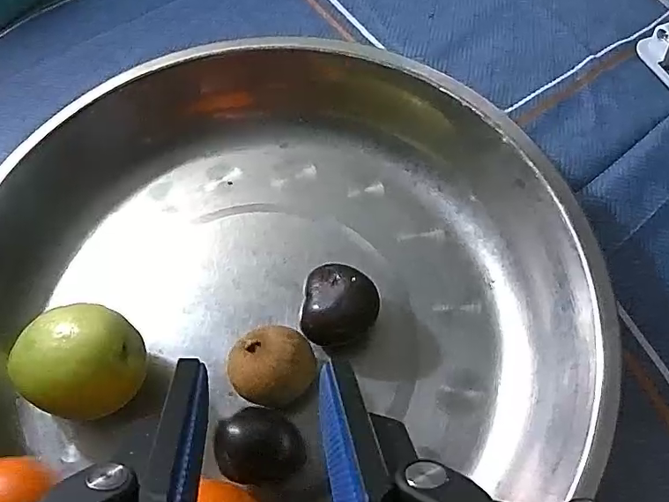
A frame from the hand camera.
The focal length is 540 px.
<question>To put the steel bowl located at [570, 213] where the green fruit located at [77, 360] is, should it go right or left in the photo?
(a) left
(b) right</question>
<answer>a</answer>
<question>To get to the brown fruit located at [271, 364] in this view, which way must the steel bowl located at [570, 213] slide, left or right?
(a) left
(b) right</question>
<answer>a</answer>
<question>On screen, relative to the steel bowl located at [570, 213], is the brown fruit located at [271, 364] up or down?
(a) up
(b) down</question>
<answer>b</answer>
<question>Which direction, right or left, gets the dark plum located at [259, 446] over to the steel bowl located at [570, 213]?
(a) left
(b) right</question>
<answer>b</answer>
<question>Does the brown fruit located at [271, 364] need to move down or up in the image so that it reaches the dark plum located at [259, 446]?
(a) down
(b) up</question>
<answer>a</answer>
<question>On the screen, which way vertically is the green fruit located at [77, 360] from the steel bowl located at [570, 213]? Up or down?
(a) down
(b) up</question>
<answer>a</answer>
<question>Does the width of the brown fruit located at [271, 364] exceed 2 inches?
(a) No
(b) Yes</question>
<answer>a</answer>
